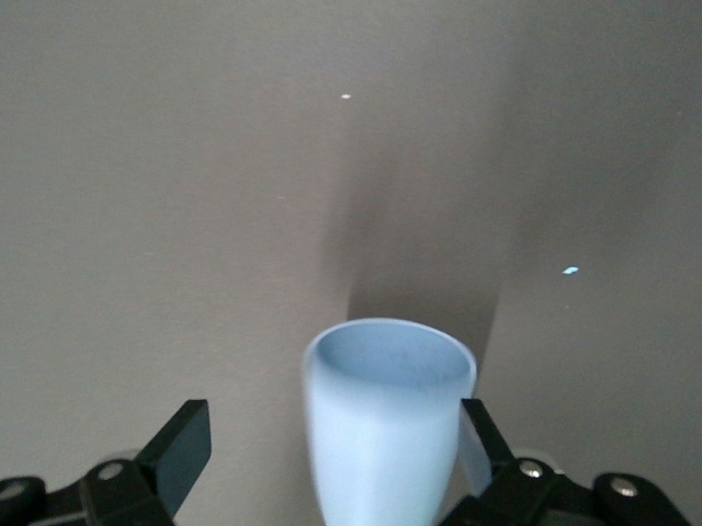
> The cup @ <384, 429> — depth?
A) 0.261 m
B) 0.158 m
B
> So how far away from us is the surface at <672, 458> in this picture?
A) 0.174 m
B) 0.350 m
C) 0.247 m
C
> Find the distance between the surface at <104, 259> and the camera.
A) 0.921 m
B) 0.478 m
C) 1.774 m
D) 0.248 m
D
